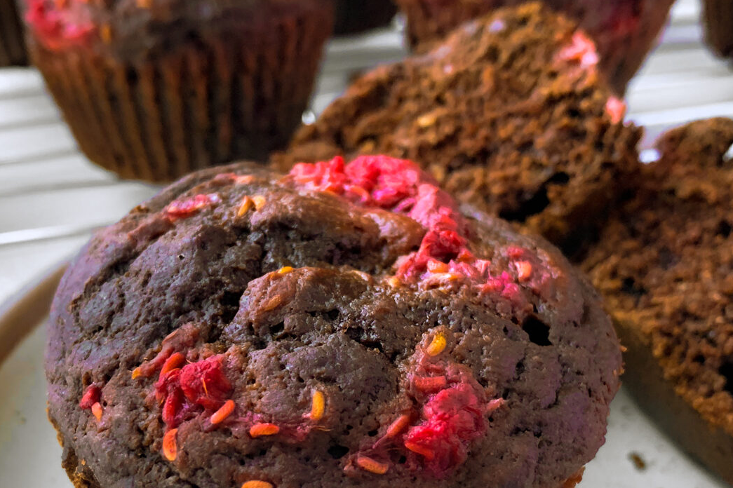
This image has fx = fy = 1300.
Range to the chocolate muffin at x=326, y=409?
[a] 9.3cm
[b] 15.4cm
Answer:
[b]
